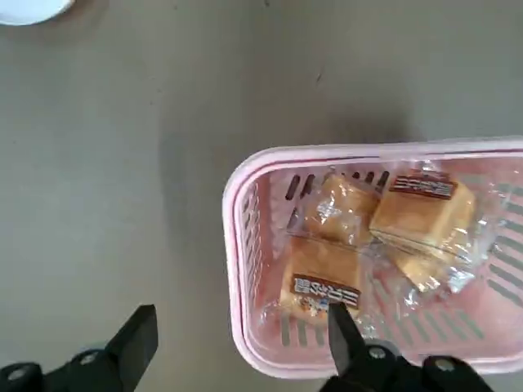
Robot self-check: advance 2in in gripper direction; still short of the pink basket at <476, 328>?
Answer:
yes
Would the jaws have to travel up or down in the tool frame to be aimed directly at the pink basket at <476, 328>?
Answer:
down
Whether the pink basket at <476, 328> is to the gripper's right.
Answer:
yes
